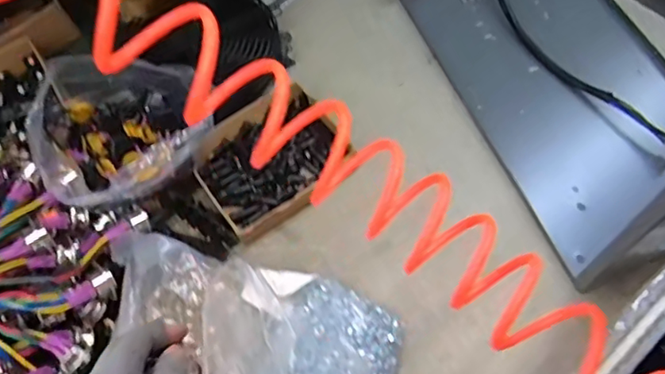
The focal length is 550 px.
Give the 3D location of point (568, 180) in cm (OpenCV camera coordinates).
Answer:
(28.5, -0.8, 65.2)

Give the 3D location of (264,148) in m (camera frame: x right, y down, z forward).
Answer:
(-0.048, -0.028, 0.391)

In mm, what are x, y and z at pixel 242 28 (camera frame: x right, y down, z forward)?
(-122, -216, 745)

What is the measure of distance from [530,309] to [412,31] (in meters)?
0.410

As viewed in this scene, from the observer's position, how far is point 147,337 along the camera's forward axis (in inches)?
15.78

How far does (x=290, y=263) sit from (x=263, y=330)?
11.3 cm

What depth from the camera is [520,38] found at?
74.7cm

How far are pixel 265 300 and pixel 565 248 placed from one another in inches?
13.53

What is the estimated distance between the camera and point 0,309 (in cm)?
54.3

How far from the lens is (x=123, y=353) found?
0.381 metres

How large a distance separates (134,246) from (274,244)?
179 mm

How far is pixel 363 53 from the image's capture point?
0.772 metres

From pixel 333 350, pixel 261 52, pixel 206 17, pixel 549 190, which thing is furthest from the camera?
pixel 261 52

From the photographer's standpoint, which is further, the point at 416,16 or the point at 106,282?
the point at 416,16

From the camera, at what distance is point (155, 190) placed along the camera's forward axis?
0.651 metres

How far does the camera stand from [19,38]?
2.492ft

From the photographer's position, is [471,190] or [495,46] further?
[495,46]

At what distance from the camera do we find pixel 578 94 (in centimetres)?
71.1

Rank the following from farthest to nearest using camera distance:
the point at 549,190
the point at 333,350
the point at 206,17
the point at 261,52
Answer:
the point at 261,52
the point at 549,190
the point at 333,350
the point at 206,17

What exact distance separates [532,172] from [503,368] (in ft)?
0.761

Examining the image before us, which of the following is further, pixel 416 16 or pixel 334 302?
pixel 416 16

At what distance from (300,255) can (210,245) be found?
10.6cm

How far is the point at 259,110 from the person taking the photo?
0.699m
